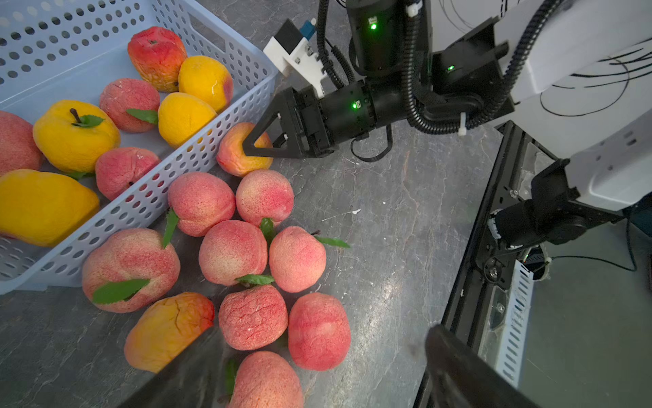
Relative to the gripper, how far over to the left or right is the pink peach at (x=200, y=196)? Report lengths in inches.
left by 5.1 inches
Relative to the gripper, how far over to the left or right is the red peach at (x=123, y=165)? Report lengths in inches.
left by 8.4 inches
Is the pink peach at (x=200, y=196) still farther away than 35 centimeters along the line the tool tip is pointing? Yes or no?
no
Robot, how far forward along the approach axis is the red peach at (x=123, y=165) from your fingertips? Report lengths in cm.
17.2 centimeters
